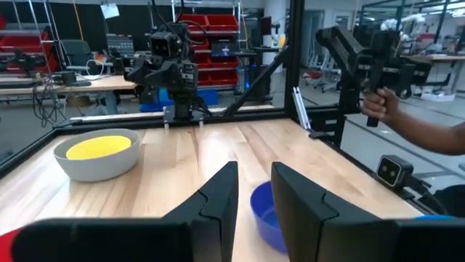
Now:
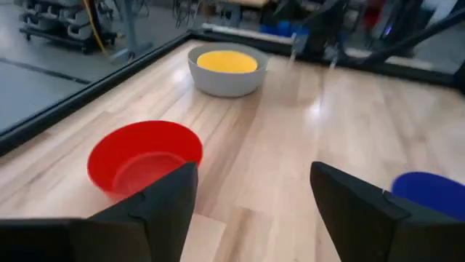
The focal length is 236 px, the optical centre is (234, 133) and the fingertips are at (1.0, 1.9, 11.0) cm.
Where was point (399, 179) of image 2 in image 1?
[253, 194]
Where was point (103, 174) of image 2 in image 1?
out of view
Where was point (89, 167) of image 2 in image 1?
out of view
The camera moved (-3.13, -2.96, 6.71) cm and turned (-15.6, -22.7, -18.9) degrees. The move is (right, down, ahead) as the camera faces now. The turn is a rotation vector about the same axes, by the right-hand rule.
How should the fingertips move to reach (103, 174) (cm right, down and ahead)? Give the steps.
Match in image 1: out of view, so can't triangulate
Depth by eye ≈ 25.2 cm
Right of the camera = (x - centre x) · depth / focal length = (103 - 234) · 25.2 / 236 = -14.0 cm
Down from the camera = (y - centre y) · depth / focal length = (174 - 133) · 25.2 / 236 = 4.4 cm
From the fingertips = (right, down, depth) - fingertips = (-14.0, 4.4, 25.2) - (1.0, 1.9, 11.0) = (-15.0, 2.5, 14.2) cm
Between the fingers? no
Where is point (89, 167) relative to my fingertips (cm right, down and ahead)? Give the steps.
Match in image 1: out of view, so can't triangulate
Depth by eye ≈ 23.0 cm
Right of the camera ≈ -14.3 cm
Down from the camera ≈ 3.3 cm
From the fingertips = (right, down, depth) - fingertips = (-14.3, 3.3, 23.0) - (1.0, 1.9, 11.0) = (-15.3, 1.4, 12.0) cm
Between the fingers? no
